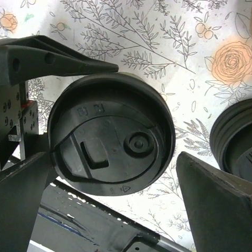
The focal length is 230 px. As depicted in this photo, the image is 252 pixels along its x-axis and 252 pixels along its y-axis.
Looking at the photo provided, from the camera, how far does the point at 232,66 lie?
23.7 centimetres

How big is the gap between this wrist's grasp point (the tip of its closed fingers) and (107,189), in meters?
0.025

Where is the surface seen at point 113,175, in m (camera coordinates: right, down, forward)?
(-0.009, 0.033, 0.150)

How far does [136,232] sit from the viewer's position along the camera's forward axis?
0.325 meters

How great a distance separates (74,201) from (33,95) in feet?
0.514

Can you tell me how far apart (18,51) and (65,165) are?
0.256 ft

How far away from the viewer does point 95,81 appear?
141 mm

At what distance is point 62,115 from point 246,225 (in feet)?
0.364

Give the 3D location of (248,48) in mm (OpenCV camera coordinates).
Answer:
(119, -76, 229)

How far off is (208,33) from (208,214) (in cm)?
18.6

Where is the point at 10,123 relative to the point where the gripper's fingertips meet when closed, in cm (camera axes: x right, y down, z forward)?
(-7.4, -2.1, 0.9)

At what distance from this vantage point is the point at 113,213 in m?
0.318

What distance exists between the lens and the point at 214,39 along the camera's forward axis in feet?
0.750

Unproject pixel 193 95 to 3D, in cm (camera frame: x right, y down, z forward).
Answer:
(7.2, -3.2, 25.0)

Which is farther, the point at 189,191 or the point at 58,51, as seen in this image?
the point at 58,51

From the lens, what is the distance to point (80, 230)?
33.2 cm

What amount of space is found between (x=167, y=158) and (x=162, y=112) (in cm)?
3.0

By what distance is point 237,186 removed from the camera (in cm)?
8.8

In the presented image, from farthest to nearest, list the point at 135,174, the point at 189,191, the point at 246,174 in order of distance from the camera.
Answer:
1. the point at 246,174
2. the point at 135,174
3. the point at 189,191

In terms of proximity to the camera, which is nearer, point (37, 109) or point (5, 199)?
point (5, 199)

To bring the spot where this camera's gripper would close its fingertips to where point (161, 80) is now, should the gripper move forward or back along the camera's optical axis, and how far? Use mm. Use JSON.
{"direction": "forward", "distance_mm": 98}

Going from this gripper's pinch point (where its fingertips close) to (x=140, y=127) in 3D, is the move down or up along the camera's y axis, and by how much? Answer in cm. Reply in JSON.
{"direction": "up", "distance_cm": 1.9}

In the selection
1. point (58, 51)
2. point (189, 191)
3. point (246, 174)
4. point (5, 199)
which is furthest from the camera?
point (246, 174)

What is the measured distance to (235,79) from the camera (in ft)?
0.791

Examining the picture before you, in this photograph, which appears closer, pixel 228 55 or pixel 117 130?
pixel 117 130

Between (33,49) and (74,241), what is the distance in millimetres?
302

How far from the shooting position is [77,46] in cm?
24.0
